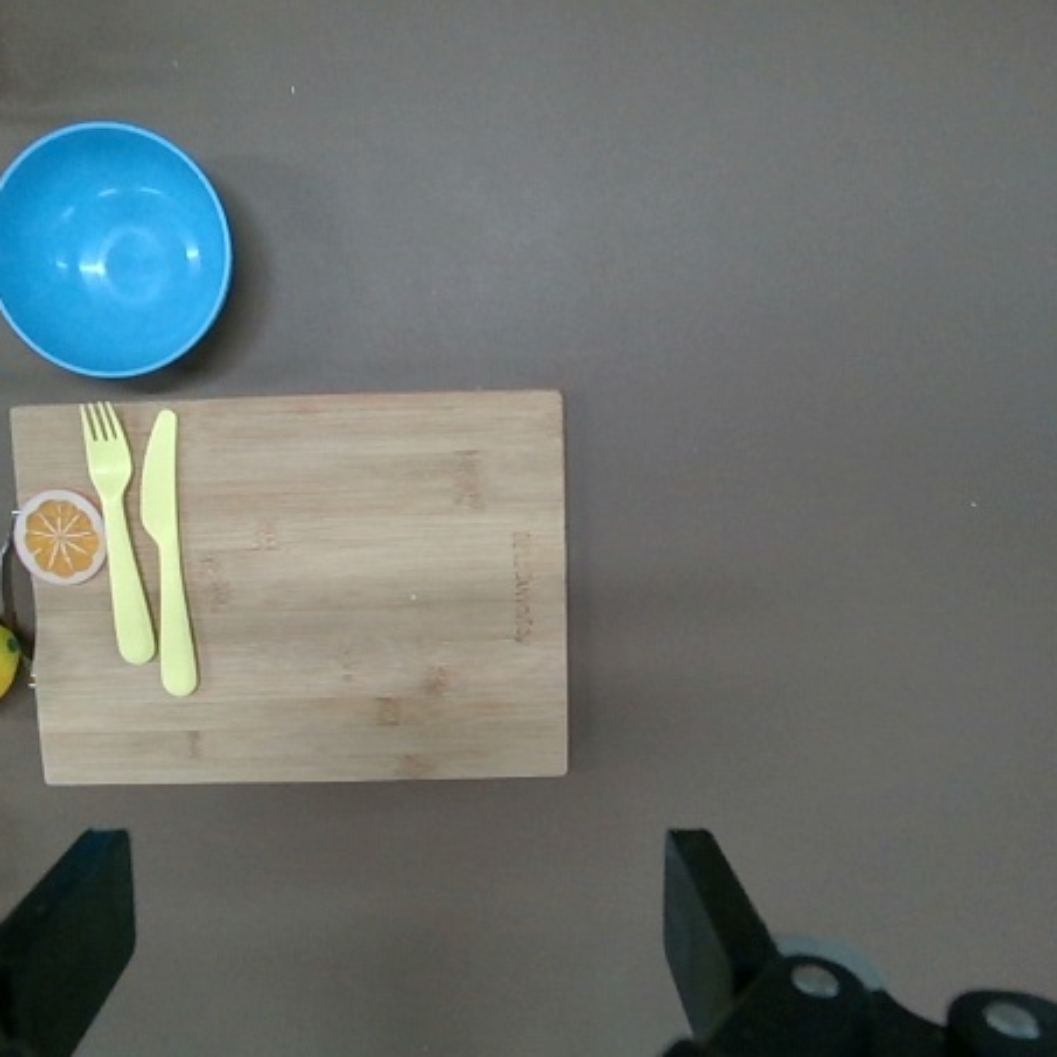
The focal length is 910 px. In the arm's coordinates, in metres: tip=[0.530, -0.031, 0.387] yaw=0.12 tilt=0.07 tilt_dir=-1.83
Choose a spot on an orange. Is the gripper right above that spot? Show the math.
Orange: pixel (59, 526)
Where the gripper would land: (458, 512)
Offset right in the picture: about -0.239 m
Offset up in the picture: about -0.004 m
Picture right, in the arm's axes = (cos(yaw), sin(yaw)) = (cos(0.12), sin(0.12)) = (0.993, 0.120)
Picture up, in the arm's axes = (-sin(yaw), cos(yaw)) = (-0.120, 0.993)
Move = offset right * picture right + offset up * picture up = -0.239 * (0.993, 0.120) + (-0.004) * (-0.120, 0.993) = (-0.237, -0.033) m
Target = tip + move = (0.530, -0.031) + (-0.237, -0.033) = (0.293, -0.064) m
Distance to move = sqrt((-0.237)^2 + (-0.033)^2) = 0.239 m
Lined up (within 0.02 m)? 0.239 >= 0.02, so no
